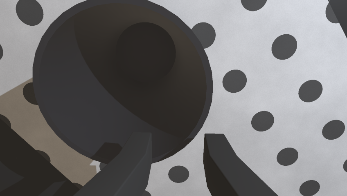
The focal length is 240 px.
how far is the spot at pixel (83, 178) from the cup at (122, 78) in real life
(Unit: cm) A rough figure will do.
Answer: 13 centimetres
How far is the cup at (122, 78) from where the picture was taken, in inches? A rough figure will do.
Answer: 8 inches
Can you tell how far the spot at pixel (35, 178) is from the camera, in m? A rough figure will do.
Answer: 0.26 metres
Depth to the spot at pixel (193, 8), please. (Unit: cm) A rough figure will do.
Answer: 20 centimetres
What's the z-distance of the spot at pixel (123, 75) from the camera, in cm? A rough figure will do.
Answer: 21 centimetres
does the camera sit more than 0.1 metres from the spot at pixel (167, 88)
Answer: yes
